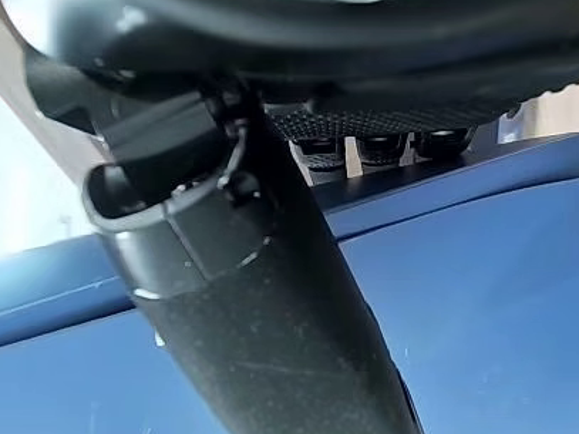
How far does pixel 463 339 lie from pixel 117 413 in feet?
0.326

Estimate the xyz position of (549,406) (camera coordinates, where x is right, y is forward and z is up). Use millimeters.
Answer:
(93, 142, -67)

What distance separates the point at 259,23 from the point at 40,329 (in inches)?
3.79

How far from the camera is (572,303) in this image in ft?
0.429

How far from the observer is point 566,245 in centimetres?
12.2

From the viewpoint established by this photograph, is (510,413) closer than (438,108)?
No

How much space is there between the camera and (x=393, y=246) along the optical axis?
115mm

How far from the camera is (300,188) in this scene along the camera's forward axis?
0.213 ft

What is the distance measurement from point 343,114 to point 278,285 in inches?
1.16

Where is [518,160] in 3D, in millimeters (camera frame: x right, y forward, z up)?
(63, 114, 16)

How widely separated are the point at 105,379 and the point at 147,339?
1.5 cm

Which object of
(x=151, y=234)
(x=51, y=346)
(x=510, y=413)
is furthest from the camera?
(x=510, y=413)

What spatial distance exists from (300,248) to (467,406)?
4.20 inches

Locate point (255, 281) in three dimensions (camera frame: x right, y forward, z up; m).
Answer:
(-0.005, 0.062, -0.009)

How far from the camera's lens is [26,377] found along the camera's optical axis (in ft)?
0.365

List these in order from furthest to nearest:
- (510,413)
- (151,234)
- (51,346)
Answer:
(510,413) > (51,346) > (151,234)

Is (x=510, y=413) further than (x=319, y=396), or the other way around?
(x=510, y=413)

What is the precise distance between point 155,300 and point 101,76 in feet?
0.100

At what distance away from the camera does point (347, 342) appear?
0.067m

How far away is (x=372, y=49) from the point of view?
5.0 centimetres

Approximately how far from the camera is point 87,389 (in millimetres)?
112

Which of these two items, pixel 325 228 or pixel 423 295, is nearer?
pixel 325 228

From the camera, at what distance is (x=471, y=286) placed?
12.1cm
